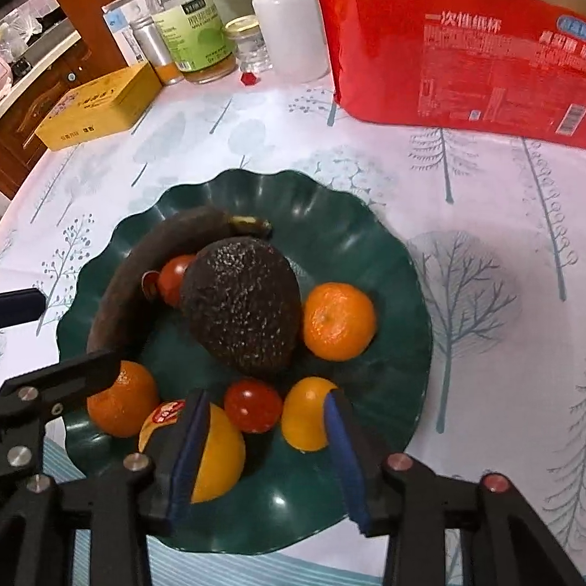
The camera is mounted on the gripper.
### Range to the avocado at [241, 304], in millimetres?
around 152 mm

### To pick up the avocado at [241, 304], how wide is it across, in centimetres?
around 6.0 cm

